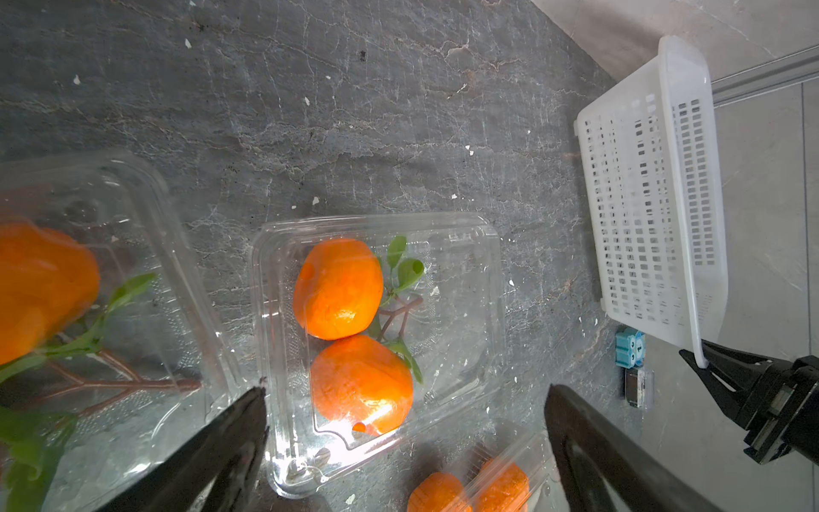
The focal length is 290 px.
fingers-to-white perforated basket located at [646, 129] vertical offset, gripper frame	50 millimeters up
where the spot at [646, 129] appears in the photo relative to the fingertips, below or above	above
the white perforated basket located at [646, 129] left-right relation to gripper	right
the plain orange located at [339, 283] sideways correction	40 millimeters to the left
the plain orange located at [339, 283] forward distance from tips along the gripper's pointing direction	76 millimeters
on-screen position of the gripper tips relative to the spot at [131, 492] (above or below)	above
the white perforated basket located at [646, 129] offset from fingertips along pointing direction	291 millimeters
